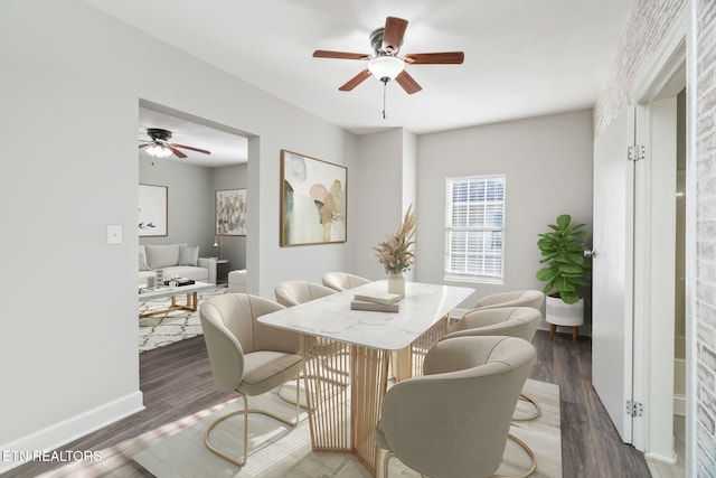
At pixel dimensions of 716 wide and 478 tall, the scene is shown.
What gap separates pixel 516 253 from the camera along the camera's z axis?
4.50 metres

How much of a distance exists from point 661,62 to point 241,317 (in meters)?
2.59

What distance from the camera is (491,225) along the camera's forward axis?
4699 mm

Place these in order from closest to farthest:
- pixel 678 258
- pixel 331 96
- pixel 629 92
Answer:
pixel 629 92 < pixel 678 258 < pixel 331 96

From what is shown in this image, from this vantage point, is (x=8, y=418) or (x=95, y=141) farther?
(x=95, y=141)

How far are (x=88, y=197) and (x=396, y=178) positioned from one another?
343 centimetres

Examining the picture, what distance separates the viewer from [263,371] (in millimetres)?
1891

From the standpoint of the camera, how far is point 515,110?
4.04 m

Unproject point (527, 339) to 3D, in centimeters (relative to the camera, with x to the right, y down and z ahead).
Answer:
(92, 54, 186)

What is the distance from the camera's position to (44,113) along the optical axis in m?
1.95

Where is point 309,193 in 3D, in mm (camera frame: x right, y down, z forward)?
(-572, -539, 4051)

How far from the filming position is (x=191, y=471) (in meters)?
1.76

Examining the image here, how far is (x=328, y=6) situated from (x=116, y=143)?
164 cm

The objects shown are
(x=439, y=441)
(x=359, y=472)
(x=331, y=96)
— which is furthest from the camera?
(x=331, y=96)

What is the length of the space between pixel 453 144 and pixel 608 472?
3994 millimetres

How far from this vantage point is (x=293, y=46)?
8.62 feet

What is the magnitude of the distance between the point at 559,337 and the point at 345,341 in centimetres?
362

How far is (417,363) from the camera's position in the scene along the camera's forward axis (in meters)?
3.14

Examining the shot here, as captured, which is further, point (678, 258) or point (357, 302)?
point (678, 258)

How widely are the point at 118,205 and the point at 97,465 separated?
151 centimetres

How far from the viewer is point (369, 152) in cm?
492

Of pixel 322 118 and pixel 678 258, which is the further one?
pixel 322 118

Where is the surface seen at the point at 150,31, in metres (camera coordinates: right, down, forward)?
(-1.46, -1.46, 2.43)
